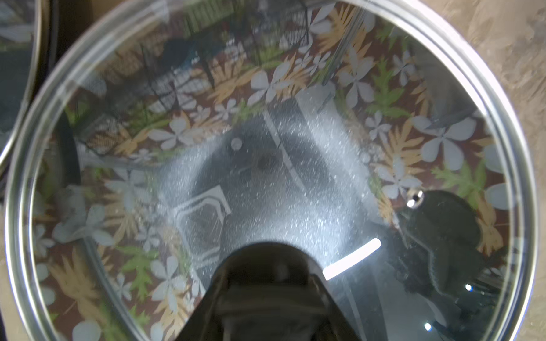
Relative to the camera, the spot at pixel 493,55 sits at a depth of 19.2 centimeters.
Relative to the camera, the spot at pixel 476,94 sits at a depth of 10.9 centimeters.
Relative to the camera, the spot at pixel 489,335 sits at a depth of 12.8 centimeters.
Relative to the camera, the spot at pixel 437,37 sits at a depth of 10.3 centimeters.
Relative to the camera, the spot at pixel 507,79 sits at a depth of 19.5 centimeters.
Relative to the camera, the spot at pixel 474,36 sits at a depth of 19.0 centimeters.
